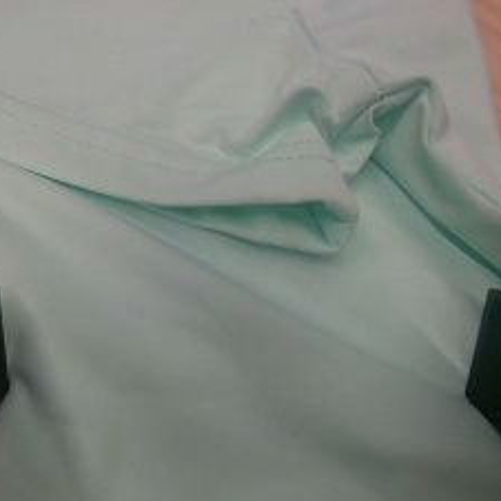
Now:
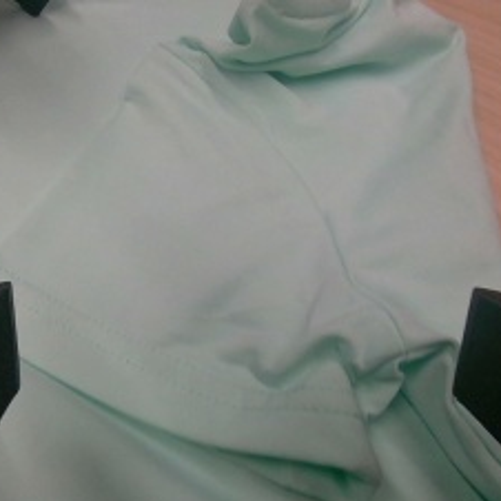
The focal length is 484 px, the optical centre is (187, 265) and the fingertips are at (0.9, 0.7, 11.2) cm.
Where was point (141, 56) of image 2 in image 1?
out of view
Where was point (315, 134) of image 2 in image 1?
out of view
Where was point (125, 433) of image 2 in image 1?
[91, 207]
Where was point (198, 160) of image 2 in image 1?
out of view
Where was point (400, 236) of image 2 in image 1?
[374, 19]
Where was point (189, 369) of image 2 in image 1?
[156, 149]
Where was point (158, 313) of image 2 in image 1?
[121, 102]
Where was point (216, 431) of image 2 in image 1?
[185, 194]
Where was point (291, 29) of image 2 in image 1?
out of view
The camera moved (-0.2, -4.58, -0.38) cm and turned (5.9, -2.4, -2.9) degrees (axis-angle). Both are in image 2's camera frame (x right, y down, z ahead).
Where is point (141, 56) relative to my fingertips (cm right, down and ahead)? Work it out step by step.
In image 1: out of view, so can't triangulate
Estimated depth ~ 20.4 cm
Right of the camera = (x - centre x) * depth / focal length = (141 - 187) * 20.4 / 484 = -1.9 cm
Down from the camera = (y - centre y) * depth / focal length = (56 - 265) * 20.4 / 484 = -8.8 cm
From the fingertips = (right, down, depth) - fingertips = (-1.9, -8.8, 20.4) - (0.9, 0.7, 11.2) = (-2.8, -9.5, 9.2) cm
Between the fingers? no
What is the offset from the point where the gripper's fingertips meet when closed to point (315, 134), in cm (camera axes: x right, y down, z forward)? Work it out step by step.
In image 1: out of view, so can't triangulate
Estimated depth ~ 17.7 cm
Right of the camera = (x - centre x) * depth / focal length = (315 - 187) * 17.7 / 484 = 4.7 cm
Down from the camera = (y - centre y) * depth / focal length = (134 - 265) * 17.7 / 484 = -4.8 cm
From the fingertips = (right, down, depth) - fingertips = (4.7, -4.8, 17.7) - (0.9, 0.7, 11.2) = (3.8, -5.5, 6.5) cm
Between the fingers? no
